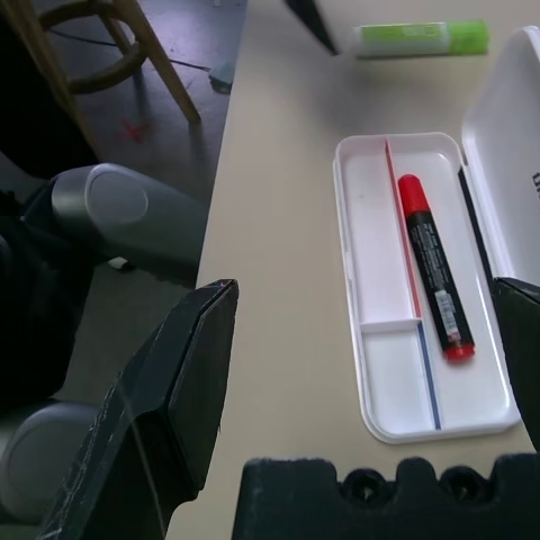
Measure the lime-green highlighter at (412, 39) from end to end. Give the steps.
Actual span ≈ 11.0 cm
Endpoints: (354, 43), (488, 36)
Apparent span = √((488 − 354)² + (43 − 36)²) = 134 px
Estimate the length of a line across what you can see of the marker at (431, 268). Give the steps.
Actual span ≈ 1.7 cm
Endpoints: (420, 272), (447, 264)
Apparent span = √((447 − 420)² + (272 − 264)²) = 28 px
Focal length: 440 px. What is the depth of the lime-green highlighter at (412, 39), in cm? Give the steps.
Distance from the camera = focal length × actual span ÷ apparent span = 440 × 11.0 ÷ 134 = 36.1 cm
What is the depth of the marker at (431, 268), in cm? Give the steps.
Distance from the camera = focal length × actual span ÷ apparent span = 440 × 1.7 ÷ 28 = 26.7 cm
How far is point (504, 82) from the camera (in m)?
0.260
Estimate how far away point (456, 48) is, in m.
0.361
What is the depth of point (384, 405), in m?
0.238
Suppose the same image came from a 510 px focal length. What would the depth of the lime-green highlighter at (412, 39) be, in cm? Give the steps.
Distance from the camera = focal length × actual span ÷ apparent span = 510 × 11.0 ÷ 134 = 41.9 cm
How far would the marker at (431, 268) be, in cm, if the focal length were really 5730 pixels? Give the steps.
Distance from the camera = focal length × actual span ÷ apparent span = 5730 × 1.7 ÷ 28 = 347.9 cm
